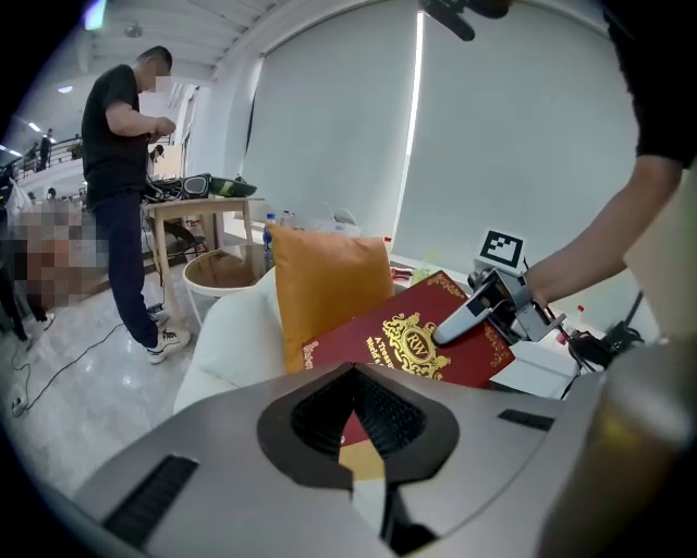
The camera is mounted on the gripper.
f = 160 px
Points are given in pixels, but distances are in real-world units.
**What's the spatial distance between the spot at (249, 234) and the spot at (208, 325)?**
Straight-line distance, the spot at (249, 234) to the spot at (208, 325): 39.3 inches.

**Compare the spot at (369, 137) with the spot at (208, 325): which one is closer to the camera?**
Of the spot at (369, 137) and the spot at (208, 325), nearest the camera position is the spot at (208, 325).

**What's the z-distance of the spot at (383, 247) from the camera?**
Along the camera's viewing axis, the spot at (383, 247) is 21.5 inches out.

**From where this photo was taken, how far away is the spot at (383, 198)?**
The camera is separated from the spot at (383, 198) by 34.7 inches.

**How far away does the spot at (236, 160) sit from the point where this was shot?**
Looking through the camera, the spot at (236, 160) is about 51.5 inches away.

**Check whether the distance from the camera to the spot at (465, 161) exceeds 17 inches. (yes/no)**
Yes

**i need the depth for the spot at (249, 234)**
As far as I can tell, the spot at (249, 234) is 42.7 inches from the camera.

